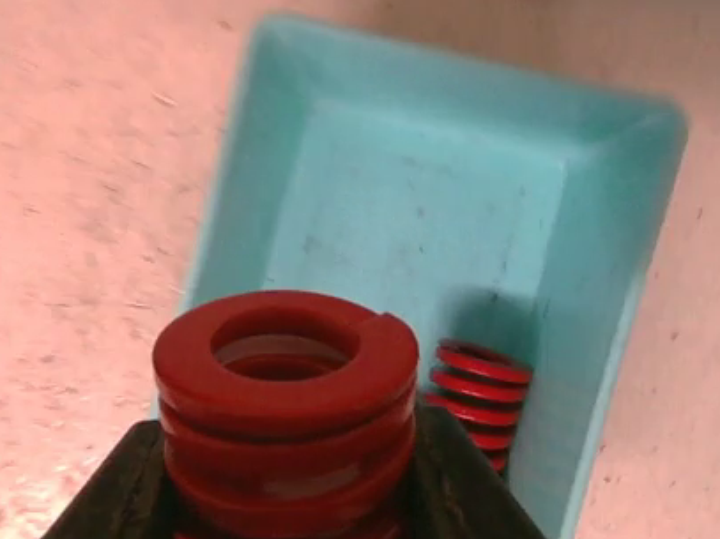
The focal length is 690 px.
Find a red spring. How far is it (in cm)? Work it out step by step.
Location: (287, 387)
Endpoints: (167, 463), (407, 463)
Size in pixels = 407 − 167 = 240 px
True size ≈ 2.7 cm
Depth = focal length × true size ÷ size in pixels = 690 × 2.7 ÷ 240 = 7.8 cm
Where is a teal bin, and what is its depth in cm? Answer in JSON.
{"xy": [480, 202], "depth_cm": 23.3}
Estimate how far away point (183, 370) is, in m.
0.080
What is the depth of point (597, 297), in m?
0.197
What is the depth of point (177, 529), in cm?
8.1
